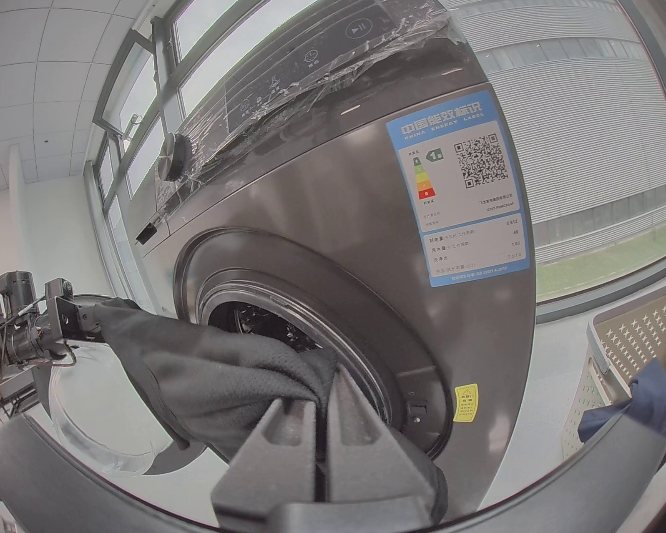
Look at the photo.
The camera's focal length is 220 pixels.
the point at [250, 73] camera distance: 0.131m
the point at [492, 291] depth from viewpoint: 0.124m
the point at [165, 96] observed depth: 0.996m
the point at [199, 216] behind the point at [280, 63] (depth): 0.096m
3D dist the point at [199, 216] to the point at [165, 96]: 1.747m
